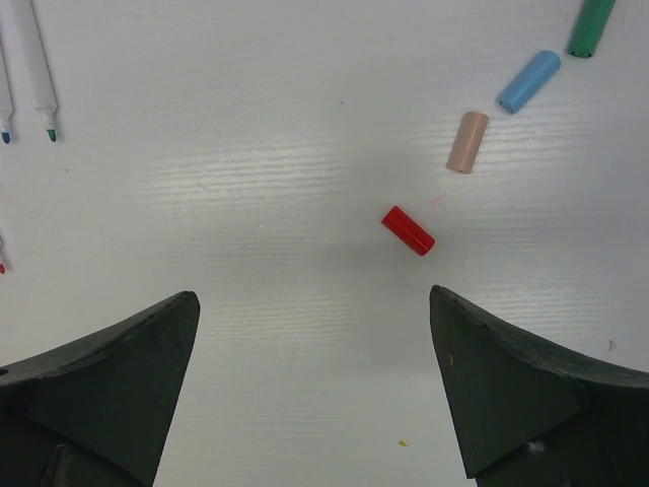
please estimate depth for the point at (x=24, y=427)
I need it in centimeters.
about 6.4 centimeters
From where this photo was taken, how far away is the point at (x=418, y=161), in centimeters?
about 21.8 centimeters
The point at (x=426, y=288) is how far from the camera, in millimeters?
about 230 millimeters
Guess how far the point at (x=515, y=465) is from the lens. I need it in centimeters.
about 8.2 centimeters
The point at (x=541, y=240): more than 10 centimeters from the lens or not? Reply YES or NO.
YES
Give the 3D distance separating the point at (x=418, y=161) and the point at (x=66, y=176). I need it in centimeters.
about 22.7 centimeters
